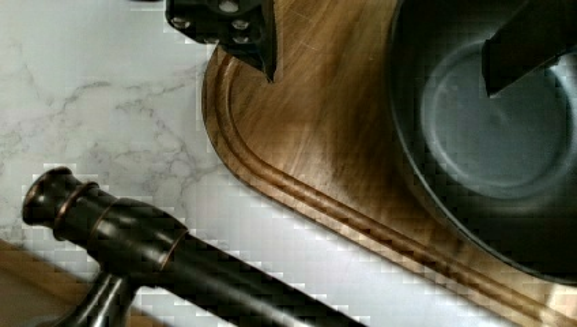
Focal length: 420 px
[request] How far from the camera would you say the point at (72, 44) is? Give it in centimetres. Roughly is fine. Spell it out.
[reply] Twenty-five centimetres.
[request] I'm checking: the point at (161, 309) further than 10 centimetres from the camera?
[reply] Yes.
[request] In terms of distance to the camera, which is greater: the point at (170, 307) or the point at (520, 263)?
[reply] The point at (170, 307).
[request] Quick one: depth of the point at (491, 25)? Give it in centimetres. Roughly is fine. Spell it out.
[reply] Twenty-four centimetres.
[request] How far off is the point at (255, 101) from whoever took this picture? Give it in centimetres. Roughly is fine. Spell it out.
[reply] Twenty-three centimetres.
[request] how far away is the point at (95, 120) from the camera in this shot
Give it in centimetres. Roughly is fine. Spell it out.
[reply] Twenty-four centimetres.
